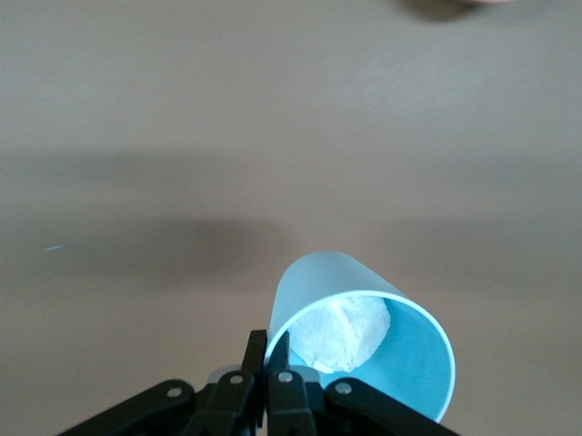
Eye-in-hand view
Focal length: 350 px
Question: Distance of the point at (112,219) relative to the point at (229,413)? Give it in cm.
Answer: 30.8

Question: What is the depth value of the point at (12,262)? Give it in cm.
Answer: 35.6

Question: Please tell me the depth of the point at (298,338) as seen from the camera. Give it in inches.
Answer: 8.0

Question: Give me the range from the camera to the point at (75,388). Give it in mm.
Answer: 402

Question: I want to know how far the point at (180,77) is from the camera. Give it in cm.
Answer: 31.6

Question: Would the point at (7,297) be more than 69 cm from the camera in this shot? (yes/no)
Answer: No

